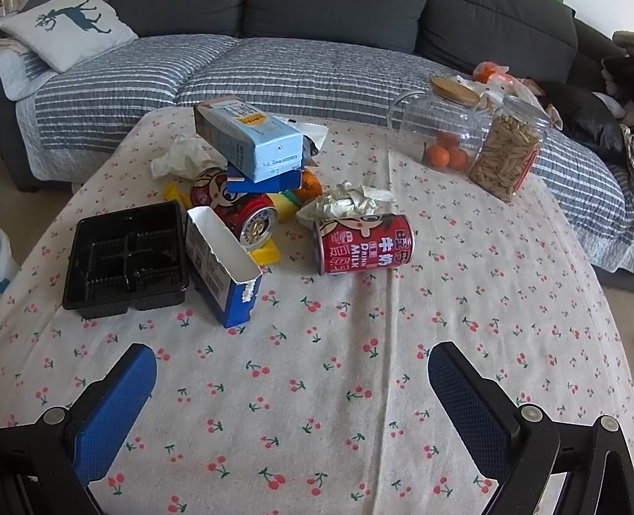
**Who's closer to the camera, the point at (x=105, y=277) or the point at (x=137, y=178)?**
point at (x=105, y=277)

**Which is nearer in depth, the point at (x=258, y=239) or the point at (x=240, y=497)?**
point at (x=240, y=497)

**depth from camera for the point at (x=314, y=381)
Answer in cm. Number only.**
23.5

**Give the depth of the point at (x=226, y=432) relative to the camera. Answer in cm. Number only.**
19.7

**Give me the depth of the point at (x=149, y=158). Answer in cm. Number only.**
41.6

